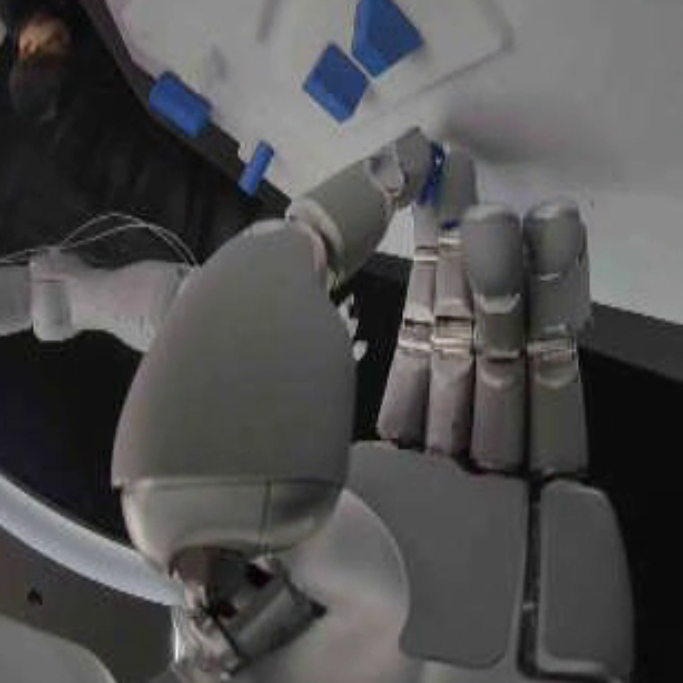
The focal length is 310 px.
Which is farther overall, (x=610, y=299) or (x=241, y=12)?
(x=610, y=299)

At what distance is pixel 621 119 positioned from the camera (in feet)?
0.177

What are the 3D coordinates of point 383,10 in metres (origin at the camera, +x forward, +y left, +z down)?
(0.063, -0.011, -0.074)

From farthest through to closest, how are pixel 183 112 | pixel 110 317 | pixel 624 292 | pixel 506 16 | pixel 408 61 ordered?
pixel 110 317 → pixel 183 112 → pixel 624 292 → pixel 408 61 → pixel 506 16

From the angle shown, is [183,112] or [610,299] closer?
[610,299]

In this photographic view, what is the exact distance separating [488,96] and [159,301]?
0.413 m

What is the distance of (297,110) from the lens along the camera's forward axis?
166 millimetres

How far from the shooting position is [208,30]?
0.130 m

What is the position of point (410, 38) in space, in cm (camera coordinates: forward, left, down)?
(6.8, -2.0, -7.1)

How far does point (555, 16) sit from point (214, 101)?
0.283 meters

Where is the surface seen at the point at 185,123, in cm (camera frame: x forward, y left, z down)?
(23.9, 15.6, -16.2)

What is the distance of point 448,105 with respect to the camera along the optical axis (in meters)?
0.098

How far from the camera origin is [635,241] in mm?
89

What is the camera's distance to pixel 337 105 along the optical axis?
0.100 metres

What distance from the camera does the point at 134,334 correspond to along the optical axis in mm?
372

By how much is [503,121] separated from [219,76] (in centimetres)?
20.5

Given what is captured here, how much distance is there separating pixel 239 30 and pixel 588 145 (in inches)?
6.52

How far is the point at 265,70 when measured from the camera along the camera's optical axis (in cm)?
14.4

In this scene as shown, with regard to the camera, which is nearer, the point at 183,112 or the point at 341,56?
the point at 341,56

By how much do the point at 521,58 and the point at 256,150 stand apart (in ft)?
0.683

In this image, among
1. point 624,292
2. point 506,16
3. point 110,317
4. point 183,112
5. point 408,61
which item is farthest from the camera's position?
point 110,317

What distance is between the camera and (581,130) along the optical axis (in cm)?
6.8
